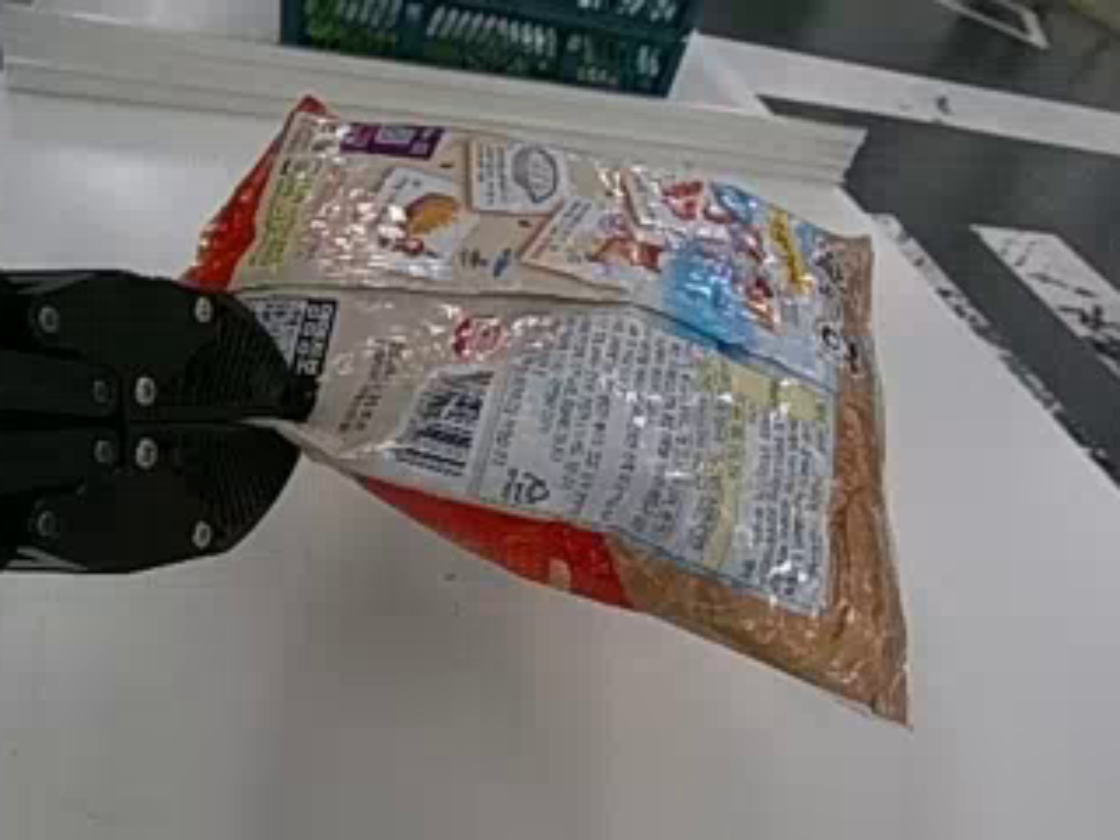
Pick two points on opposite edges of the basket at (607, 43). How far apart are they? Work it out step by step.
True span ≈ 26.9 cm
Opposite edges: (316, 47), (684, 47)
Span in pixels = 684 - 316 = 368 px
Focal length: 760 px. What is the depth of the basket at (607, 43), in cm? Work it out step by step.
Distance from the camera = focal length · true span / span in pixels = 760 · 26.9 / 368 = 55.6 cm
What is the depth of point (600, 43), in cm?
56.2
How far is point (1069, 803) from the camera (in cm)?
27.9
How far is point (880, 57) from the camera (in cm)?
377.4
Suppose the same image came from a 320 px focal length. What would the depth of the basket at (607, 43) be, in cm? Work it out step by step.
Distance from the camera = focal length · true span / span in pixels = 320 · 26.9 / 368 = 23.4 cm
